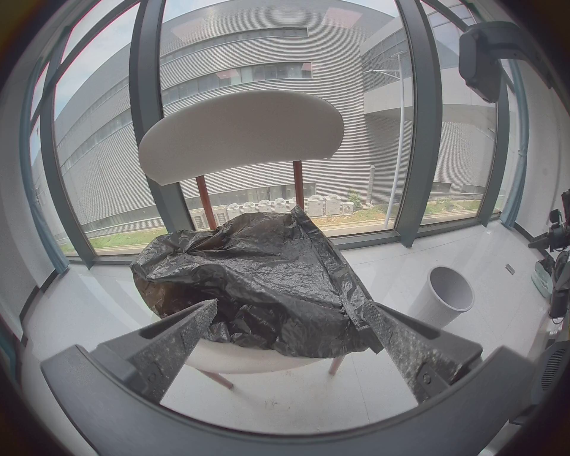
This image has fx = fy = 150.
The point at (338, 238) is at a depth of 95.9 cm.
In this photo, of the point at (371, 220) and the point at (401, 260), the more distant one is the point at (371, 220).
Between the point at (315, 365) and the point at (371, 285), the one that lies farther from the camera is the point at (371, 285).
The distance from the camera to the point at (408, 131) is 65.1 cm.
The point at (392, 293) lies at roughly 64.1 cm from the camera.
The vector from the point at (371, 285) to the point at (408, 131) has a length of 90.4 cm.
